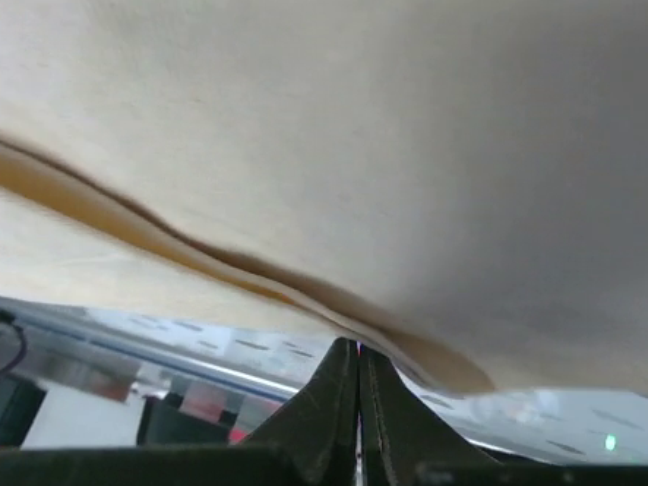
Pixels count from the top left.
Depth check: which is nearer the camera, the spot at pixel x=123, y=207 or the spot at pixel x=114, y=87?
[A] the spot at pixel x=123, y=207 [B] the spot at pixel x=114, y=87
B

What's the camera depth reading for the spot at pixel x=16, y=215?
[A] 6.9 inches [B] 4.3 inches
B

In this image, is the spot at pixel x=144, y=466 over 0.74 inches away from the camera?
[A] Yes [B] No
A

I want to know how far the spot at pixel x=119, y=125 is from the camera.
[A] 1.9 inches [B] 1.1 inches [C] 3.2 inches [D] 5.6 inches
C

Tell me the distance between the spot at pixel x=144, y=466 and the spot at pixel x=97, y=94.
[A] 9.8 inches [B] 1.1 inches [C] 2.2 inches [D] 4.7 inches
C

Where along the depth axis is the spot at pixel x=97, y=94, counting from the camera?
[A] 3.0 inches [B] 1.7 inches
A

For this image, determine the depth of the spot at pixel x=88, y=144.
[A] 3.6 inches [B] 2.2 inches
A

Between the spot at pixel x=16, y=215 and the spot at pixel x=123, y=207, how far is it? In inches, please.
0.8 inches

